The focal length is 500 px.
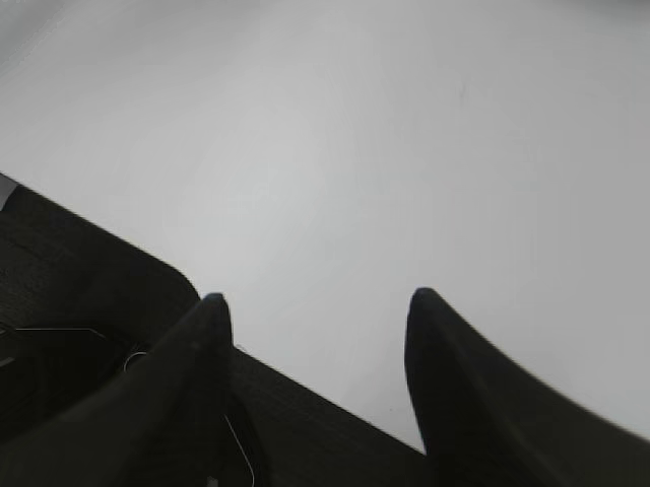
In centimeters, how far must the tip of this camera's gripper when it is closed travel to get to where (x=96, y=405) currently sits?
5.7

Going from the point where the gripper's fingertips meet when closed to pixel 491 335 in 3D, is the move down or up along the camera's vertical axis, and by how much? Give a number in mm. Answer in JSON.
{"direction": "down", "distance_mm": 44}

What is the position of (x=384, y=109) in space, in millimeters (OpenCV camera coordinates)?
(41, -84, 360)

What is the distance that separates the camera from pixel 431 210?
337 millimetres

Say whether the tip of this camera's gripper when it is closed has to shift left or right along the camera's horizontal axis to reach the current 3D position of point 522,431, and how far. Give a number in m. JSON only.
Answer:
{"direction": "right", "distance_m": 0.027}

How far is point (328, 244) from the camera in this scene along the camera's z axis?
0.33 metres

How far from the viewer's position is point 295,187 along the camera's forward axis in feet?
1.11

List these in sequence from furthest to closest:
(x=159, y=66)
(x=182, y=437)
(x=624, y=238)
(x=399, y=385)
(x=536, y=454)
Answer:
1. (x=159, y=66)
2. (x=624, y=238)
3. (x=399, y=385)
4. (x=182, y=437)
5. (x=536, y=454)

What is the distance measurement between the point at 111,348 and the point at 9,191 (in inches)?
17.51

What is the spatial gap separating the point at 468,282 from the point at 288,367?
0.414 feet

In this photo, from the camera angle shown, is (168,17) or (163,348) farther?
(168,17)

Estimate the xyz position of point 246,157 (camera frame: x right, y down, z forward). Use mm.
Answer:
(-56, -46, 345)

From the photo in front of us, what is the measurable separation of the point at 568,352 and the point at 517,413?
27.4 centimetres

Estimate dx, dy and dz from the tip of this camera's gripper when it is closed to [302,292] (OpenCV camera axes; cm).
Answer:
(-1.5, 1.8, 19.6)

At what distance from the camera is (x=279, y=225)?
0.33 meters

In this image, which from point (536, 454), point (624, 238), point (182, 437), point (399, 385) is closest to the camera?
point (536, 454)

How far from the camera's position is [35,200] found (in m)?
1.06

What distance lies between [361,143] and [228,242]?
115 mm

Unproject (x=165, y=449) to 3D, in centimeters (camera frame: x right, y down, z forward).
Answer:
(-2.3, 3.3, 7.2)

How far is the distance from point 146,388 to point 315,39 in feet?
1.12

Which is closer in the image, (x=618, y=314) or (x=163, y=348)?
(x=163, y=348)

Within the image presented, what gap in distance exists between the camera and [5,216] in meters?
1.05

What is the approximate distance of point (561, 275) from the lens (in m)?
0.33

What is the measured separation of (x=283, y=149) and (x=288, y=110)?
31 millimetres

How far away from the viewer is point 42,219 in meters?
1.05

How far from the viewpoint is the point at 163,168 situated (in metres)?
0.34

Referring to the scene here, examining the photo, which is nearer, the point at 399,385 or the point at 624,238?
the point at 399,385
